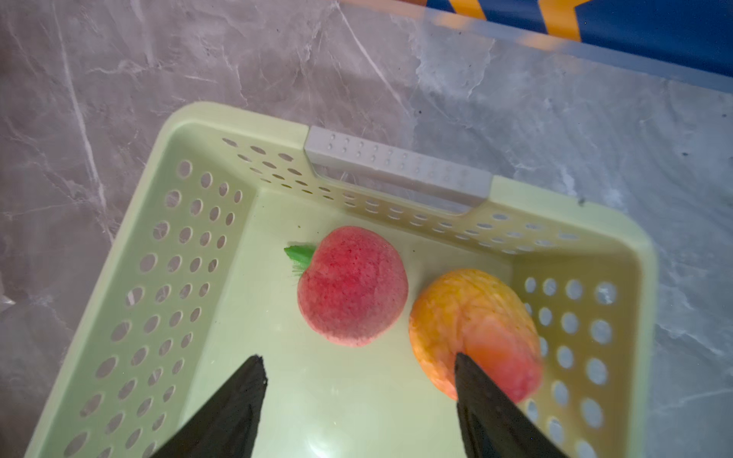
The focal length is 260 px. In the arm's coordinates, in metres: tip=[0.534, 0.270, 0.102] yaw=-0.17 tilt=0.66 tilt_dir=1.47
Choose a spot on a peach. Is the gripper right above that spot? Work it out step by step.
Peach: at (352, 285)
Where the gripper would land: (363, 347)
Error right in the picture: about -0.005 m
Error up in the picture: about 0.029 m
Picture right, in the arm's axes = (cos(yaw), sin(yaw)) = (cos(-0.17), sin(-0.17)) = (0.986, -0.169)
Picture up, in the arm's axes = (-sin(yaw), cos(yaw)) = (0.169, 0.986)
Move = error right * picture right + error up * picture up = -0.005 * (0.986, -0.169) + 0.029 * (0.169, 0.986) = (0.000, 0.029) m
New position = tip + move = (0.534, 0.270) + (0.000, 0.029) = (0.534, 0.299) m
Length of the move = sqrt(0.000^2 + 0.029^2) = 0.029 m
Lined up (within 0.02 m)? 0.029 >= 0.02, so no
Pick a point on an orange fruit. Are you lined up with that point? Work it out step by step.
Orange fruit: at (467, 317)
Where the gripper would land: (363, 347)
Error right in the picture: about 0.048 m
Error up in the picture: about 0.015 m
Picture right, in the arm's axes = (cos(yaw), sin(yaw)) = (cos(-0.17), sin(-0.17)) = (0.986, -0.169)
Picture up, in the arm's axes = (-sin(yaw), cos(yaw)) = (0.169, 0.986)
Move = error right * picture right + error up * picture up = 0.048 * (0.986, -0.169) + 0.015 * (0.169, 0.986) = (0.050, 0.007) m
New position = tip + move = (0.534, 0.270) + (0.050, 0.007) = (0.584, 0.277) m
Length of the move = sqrt(0.050^2 + 0.007^2) = 0.050 m
Lined up (within 0.02 m)? 0.050 >= 0.02, so no
